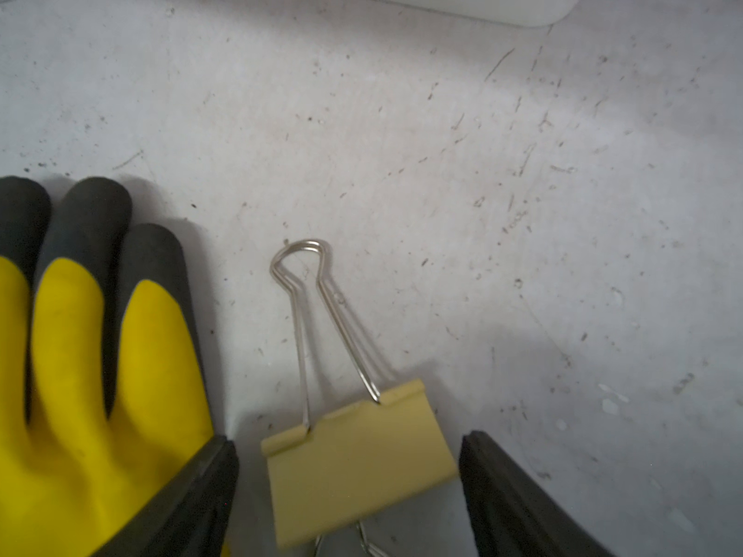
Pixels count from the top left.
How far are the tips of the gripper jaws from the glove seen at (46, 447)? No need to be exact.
8 cm
